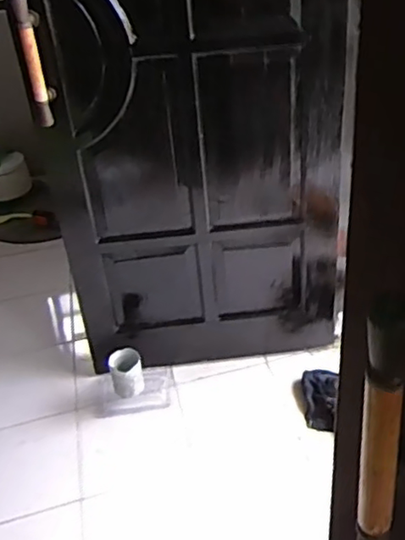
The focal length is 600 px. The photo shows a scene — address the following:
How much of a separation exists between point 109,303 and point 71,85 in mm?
745

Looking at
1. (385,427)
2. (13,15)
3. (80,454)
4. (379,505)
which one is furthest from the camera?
(80,454)

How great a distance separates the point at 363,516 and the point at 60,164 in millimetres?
1308

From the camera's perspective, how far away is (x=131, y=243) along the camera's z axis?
5.684 ft

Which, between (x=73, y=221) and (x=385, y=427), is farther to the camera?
(x=73, y=221)

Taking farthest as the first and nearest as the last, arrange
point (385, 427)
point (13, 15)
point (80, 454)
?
point (80, 454) > point (13, 15) > point (385, 427)

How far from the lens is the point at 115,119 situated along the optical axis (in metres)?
1.45

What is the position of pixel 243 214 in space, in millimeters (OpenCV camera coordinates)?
(118, -161, 1662)

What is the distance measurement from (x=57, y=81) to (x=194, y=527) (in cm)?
131.5

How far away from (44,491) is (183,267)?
0.72m

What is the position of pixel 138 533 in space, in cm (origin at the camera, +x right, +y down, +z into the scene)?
(-17.0, 72.5, 182.6)

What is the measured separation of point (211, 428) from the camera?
195.5 cm

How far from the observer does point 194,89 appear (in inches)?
55.38

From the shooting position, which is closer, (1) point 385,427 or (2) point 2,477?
(1) point 385,427

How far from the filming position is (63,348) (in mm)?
2777

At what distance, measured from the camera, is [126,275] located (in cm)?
186.2

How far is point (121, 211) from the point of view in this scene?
5.422 feet

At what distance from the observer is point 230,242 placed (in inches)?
68.23

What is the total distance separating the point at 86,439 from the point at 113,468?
0.11 m

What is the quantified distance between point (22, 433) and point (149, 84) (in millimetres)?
1107

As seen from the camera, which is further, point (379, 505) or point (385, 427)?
point (379, 505)

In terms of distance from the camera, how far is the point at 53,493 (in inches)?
71.11

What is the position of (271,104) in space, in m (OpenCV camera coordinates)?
(0.175, -0.421, 1.458)
